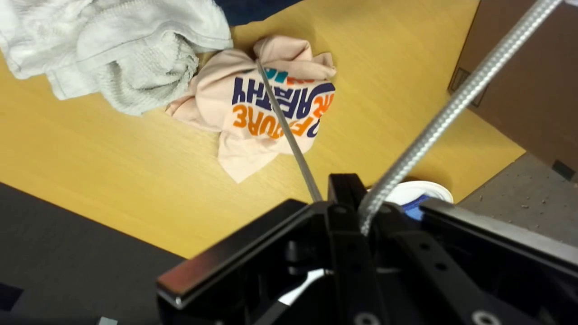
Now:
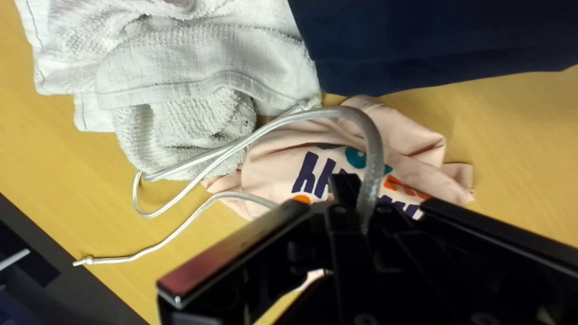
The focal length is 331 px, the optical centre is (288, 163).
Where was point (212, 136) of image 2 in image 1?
[167, 73]
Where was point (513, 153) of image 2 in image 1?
[349, 38]
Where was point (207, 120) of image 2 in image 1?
[162, 61]
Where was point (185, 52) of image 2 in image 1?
[134, 18]
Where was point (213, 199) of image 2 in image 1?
[177, 122]
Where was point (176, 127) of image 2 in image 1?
[144, 70]
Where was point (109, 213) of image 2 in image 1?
[96, 164]
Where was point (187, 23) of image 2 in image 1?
out of view
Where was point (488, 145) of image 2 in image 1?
[335, 37]
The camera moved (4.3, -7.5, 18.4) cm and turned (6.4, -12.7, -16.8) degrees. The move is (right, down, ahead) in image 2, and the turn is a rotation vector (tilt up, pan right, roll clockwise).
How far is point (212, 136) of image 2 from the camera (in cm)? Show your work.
In image 1: (167, 73)
Lens distortion: small
Corrected for the turn = (167, 73) rotated by (-6.4, 12.7, 16.8) degrees = (270, 96)
Parallax in x = 270 − 212 = 58 px
Pixels from centre = 270 − 288 = -18 px
Depth = (focal length × move right − pixels from centre × move ahead) ÷ parallax = (331 × 4.3 − (-18) × 18.4) ÷ 58 = (1423.3 − (-331.2)) ÷ 58 = 1754.5 ÷ 58 = 30.2 cm
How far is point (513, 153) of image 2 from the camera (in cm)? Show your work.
In image 1: (349, 38)
Lens distortion: small
Corrected for the turn = (349, 38) rotated by (-6.4, 12.7, 16.8) degrees = (456, 105)
Parallax in x = 456 − 513 = -57 px
Pixels from centre = 456 − 288 = 168 px
Depth = (focal length × move right − pixels from centre × move ahead) ÷ parallax = (331 × 4.3 − 168 × 18.4) ÷ (-57) = (1423.3 − 3091.2) ÷ (-57) = -1667.9 ÷ (-57) = 29.3 cm
